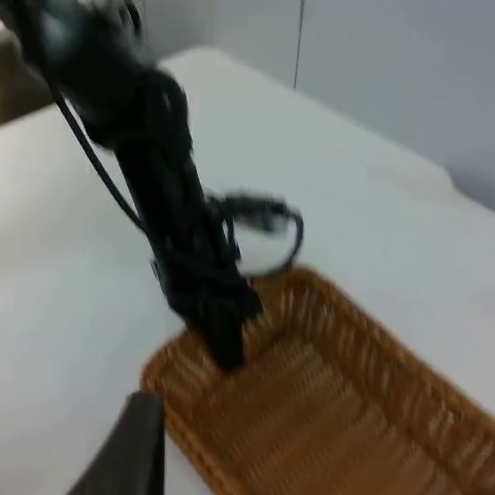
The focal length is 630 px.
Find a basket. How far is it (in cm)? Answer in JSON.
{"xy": [323, 401], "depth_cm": 55.8}
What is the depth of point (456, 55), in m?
0.74
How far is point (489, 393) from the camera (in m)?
0.57
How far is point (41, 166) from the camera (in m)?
0.86
